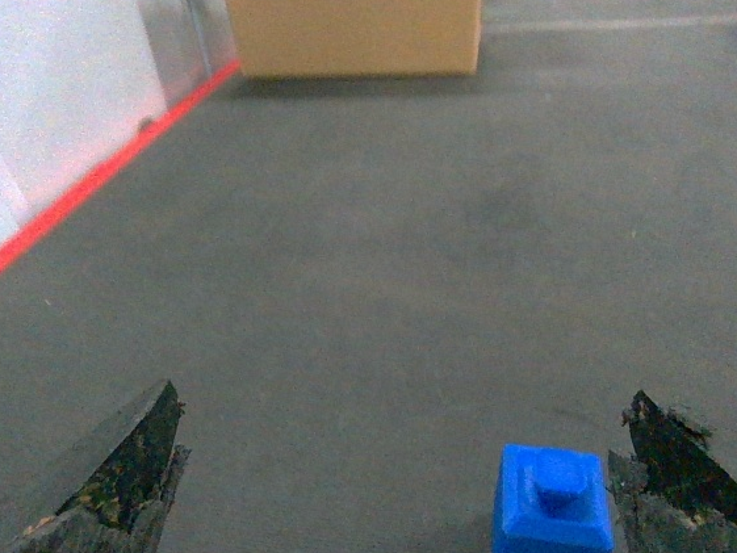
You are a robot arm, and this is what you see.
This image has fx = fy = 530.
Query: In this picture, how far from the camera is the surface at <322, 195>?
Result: 64.6cm.
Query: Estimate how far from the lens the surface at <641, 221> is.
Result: 54.9cm.
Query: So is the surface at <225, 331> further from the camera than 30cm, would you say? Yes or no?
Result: Yes.
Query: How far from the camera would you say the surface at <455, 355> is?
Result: 41.1cm.
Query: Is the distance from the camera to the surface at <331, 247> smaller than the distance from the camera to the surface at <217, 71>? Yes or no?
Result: Yes.
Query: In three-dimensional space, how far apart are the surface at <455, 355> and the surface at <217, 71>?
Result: 99.1cm.
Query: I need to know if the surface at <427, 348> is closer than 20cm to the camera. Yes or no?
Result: No.
